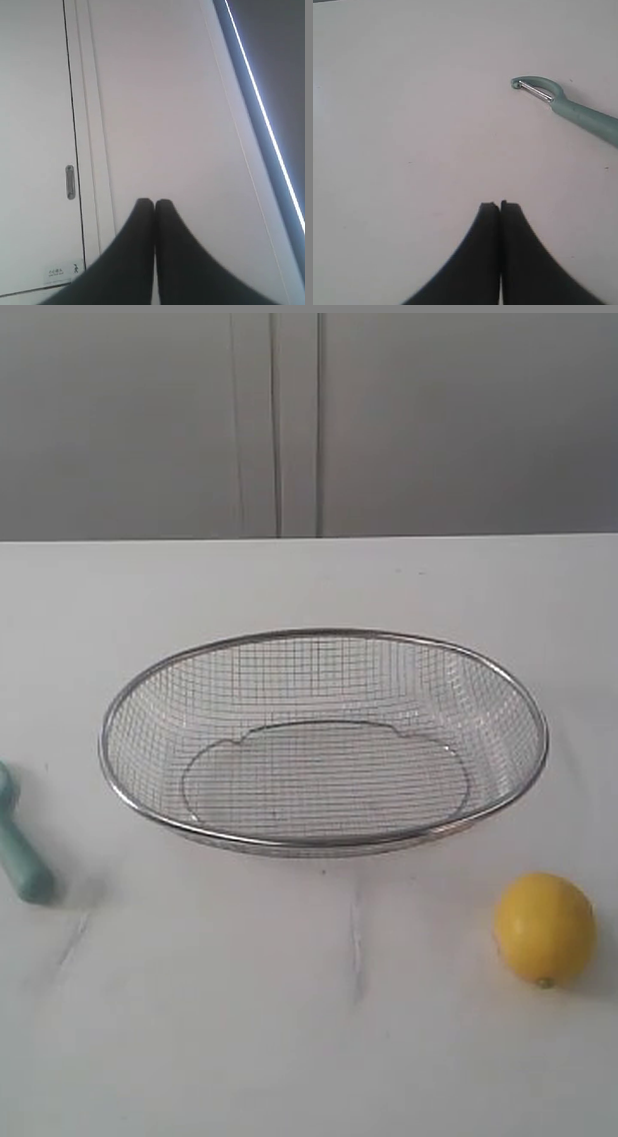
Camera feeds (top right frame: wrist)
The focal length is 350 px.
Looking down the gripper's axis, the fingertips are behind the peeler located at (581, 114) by 21 cm.
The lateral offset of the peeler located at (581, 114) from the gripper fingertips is 8 cm to the right.
